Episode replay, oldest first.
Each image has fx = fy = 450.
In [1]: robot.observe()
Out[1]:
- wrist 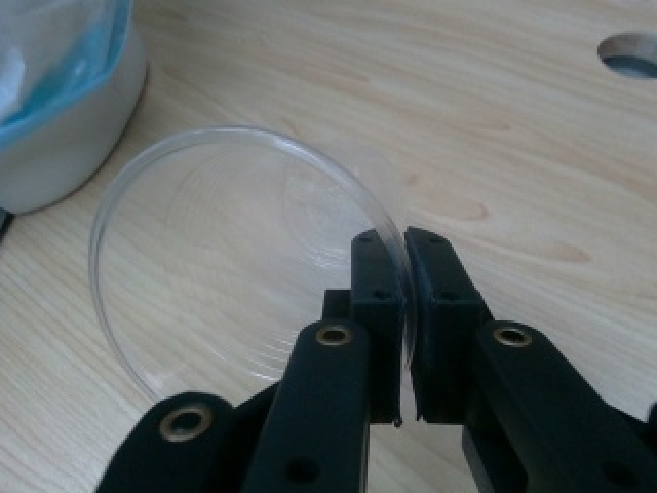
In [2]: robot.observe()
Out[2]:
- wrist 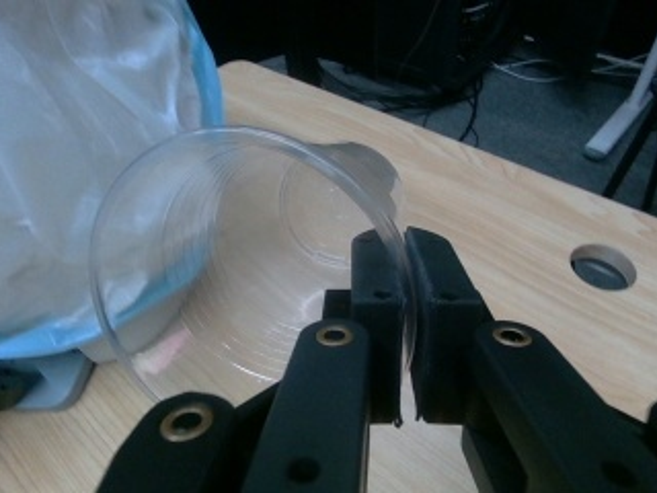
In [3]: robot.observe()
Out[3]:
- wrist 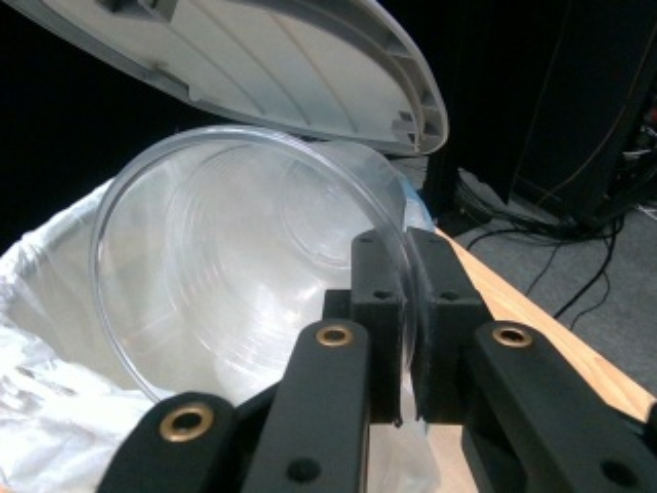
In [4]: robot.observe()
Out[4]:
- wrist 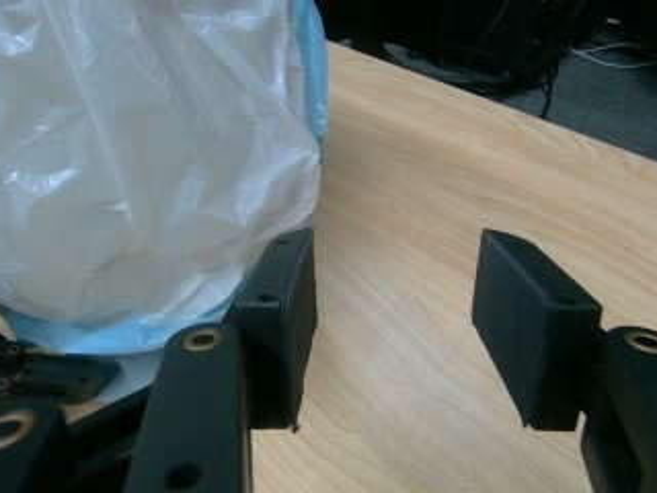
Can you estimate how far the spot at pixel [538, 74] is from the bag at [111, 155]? 172.8cm
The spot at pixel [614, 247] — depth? 31.4cm
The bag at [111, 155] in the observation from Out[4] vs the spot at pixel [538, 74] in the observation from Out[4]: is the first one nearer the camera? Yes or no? yes
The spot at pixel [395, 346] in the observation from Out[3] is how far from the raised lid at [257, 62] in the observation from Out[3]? 17.9cm
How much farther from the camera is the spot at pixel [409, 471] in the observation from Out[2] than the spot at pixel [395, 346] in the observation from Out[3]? 17.7cm
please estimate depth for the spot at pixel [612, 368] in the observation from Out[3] 44.4cm
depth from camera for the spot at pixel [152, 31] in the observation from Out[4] 15.8cm
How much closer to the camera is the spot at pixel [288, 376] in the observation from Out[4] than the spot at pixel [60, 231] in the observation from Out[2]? 13.5cm
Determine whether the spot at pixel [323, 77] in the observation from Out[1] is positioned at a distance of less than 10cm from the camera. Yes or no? no
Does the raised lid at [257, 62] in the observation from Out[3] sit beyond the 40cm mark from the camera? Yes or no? no
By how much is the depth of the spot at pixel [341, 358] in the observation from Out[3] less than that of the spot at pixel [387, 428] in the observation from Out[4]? 18.4cm
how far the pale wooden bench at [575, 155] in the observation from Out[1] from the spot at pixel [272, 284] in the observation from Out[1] 17.9cm
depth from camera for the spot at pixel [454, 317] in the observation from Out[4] 29.4cm
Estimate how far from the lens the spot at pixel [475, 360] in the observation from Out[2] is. 7.1cm
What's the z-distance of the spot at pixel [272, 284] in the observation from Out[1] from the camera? 17.9cm
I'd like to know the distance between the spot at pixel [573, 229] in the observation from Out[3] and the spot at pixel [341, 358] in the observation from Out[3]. 172.0cm
